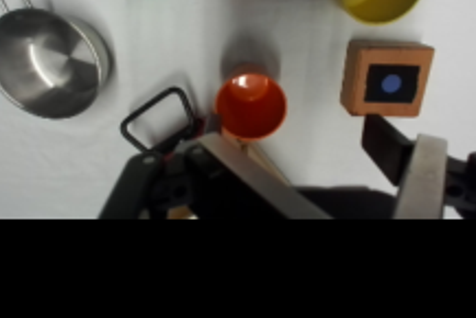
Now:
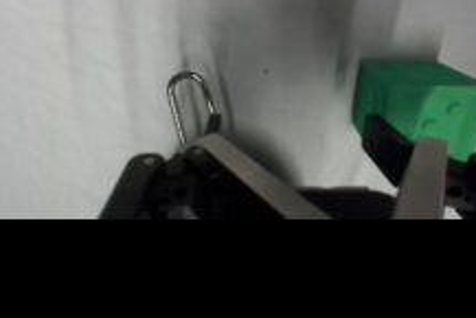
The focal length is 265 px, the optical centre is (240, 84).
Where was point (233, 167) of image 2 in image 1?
on the gripper
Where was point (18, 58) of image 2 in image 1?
out of view
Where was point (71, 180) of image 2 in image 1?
out of view
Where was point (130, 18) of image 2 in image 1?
out of view
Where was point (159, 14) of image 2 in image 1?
out of view
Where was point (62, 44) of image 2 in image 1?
out of view
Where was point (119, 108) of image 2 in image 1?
out of view
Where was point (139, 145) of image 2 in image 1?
out of view
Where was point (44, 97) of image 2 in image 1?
out of view
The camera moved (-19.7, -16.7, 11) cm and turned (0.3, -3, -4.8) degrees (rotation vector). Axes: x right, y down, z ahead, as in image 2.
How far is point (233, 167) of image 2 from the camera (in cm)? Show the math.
Same point in image 1: it moves with the camera, so can't triangulate
Estimated depth ≈ 9.1 cm
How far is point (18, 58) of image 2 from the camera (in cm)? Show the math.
Same point in image 1: out of view, so can't triangulate
Estimated depth ≈ 22.1 cm
